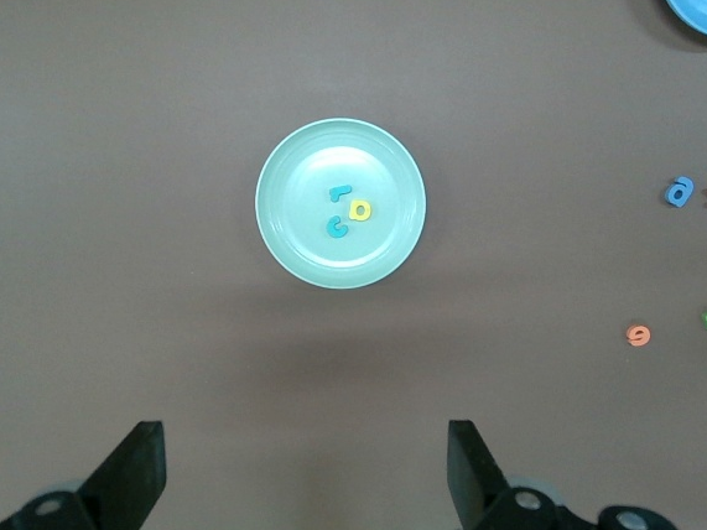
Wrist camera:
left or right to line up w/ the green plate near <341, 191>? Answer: right
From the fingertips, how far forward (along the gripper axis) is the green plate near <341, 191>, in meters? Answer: 0.415 meters
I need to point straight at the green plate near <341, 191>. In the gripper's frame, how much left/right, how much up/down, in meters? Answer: right: 0.013 meters / up: 0.095 meters
